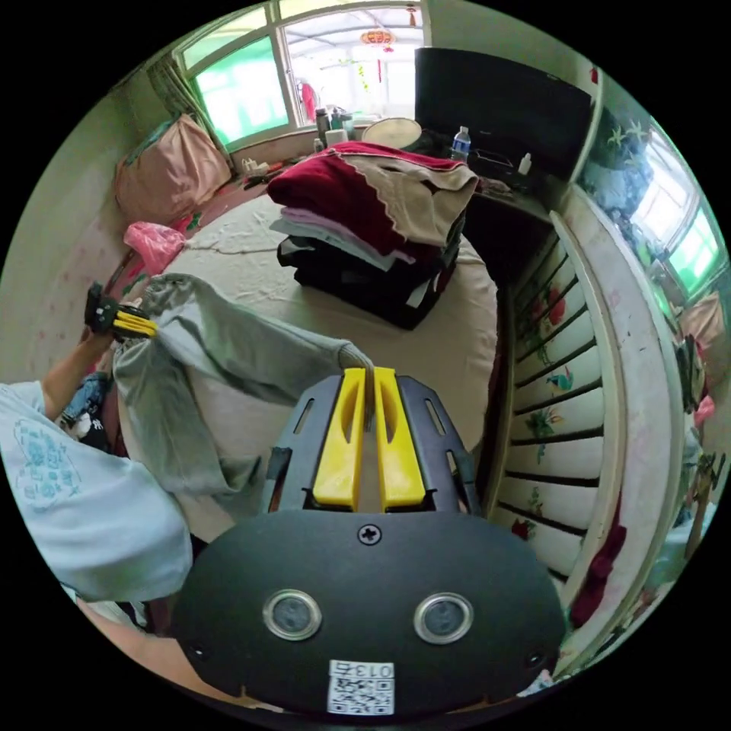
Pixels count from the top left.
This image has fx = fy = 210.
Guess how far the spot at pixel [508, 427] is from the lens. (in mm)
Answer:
869 mm
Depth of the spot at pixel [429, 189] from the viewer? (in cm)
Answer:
28 cm
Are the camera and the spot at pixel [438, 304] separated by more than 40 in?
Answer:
no
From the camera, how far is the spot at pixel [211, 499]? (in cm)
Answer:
37 cm
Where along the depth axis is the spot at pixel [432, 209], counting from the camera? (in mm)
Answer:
290 mm
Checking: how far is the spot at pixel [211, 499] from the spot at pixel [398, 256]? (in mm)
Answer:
667 mm
